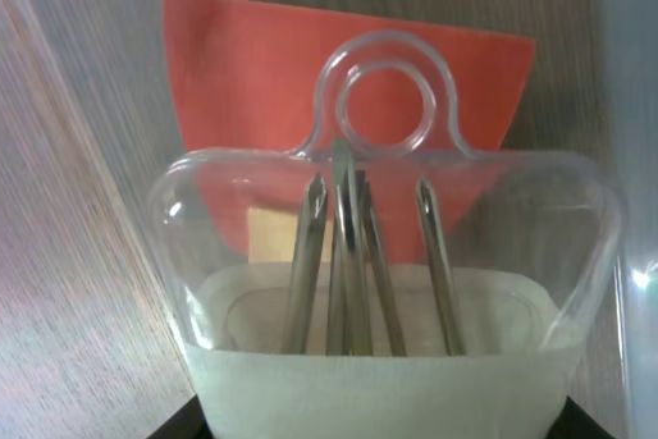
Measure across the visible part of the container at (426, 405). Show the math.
Actual span ≈ 16.0 cm
Edges: (154, 245), (617, 245)
Span in pixels = 617 − 154 = 463 px
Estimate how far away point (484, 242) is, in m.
0.138
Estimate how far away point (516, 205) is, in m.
0.135
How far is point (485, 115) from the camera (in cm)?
11.9
